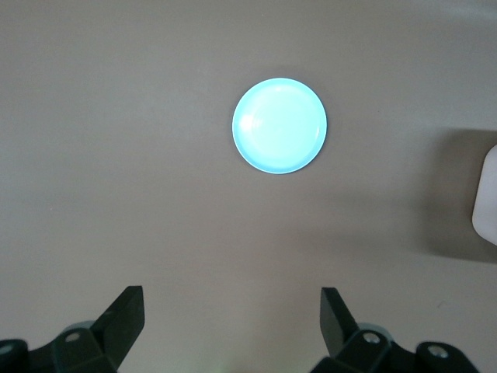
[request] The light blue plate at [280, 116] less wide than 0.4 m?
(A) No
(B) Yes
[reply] B
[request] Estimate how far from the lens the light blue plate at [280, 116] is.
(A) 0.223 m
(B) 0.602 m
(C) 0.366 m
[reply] B
